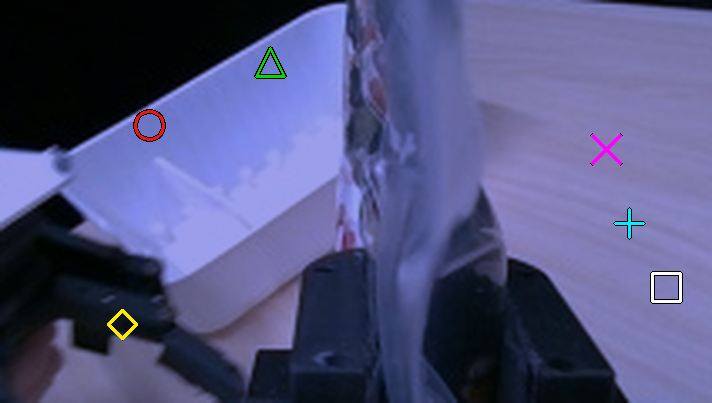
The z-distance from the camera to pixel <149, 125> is 494 millimeters.
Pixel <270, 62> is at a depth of 543 millimeters.
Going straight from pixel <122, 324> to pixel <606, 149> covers 291 millimeters.
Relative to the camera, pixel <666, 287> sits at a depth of 333 millimeters.
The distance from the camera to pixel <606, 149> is 432 millimeters.
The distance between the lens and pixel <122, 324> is 286 millimeters.
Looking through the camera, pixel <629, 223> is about 375 millimeters away.
